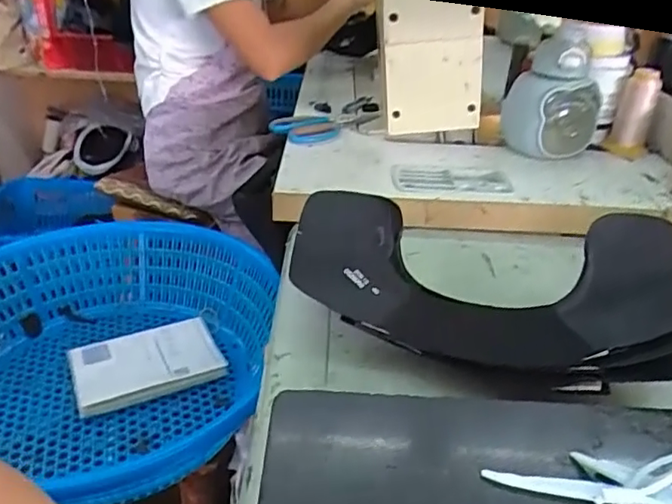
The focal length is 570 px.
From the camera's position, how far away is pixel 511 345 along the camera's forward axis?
0.446 m

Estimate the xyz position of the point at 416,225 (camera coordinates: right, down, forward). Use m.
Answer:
(0.097, -0.032, 0.685)

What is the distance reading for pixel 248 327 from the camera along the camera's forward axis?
921 mm

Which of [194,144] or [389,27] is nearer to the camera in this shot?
[389,27]

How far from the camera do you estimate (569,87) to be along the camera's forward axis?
794 millimetres

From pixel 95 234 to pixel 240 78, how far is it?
1.695 ft

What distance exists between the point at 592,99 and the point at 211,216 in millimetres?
751

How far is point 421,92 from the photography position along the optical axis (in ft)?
2.705

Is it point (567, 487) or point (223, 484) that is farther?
point (223, 484)

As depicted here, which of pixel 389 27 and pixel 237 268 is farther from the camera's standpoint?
pixel 237 268

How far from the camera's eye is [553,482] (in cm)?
34.1

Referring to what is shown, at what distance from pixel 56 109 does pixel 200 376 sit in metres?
2.030

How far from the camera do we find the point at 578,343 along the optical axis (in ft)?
1.412

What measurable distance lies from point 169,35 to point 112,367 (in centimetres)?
85.4

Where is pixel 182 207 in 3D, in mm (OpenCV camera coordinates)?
(-325, -93, 1199)

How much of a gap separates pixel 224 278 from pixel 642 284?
0.680 meters

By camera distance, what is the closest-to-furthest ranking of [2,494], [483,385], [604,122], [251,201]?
[2,494] < [483,385] < [251,201] < [604,122]

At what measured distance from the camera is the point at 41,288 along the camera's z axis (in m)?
0.944

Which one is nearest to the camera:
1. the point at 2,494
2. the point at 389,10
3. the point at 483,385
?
the point at 2,494

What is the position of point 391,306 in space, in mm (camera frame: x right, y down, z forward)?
(47, 46, 478)

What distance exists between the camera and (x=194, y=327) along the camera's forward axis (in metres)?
0.906

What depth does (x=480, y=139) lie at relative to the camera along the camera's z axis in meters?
0.922

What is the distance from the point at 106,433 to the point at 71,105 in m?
1.958
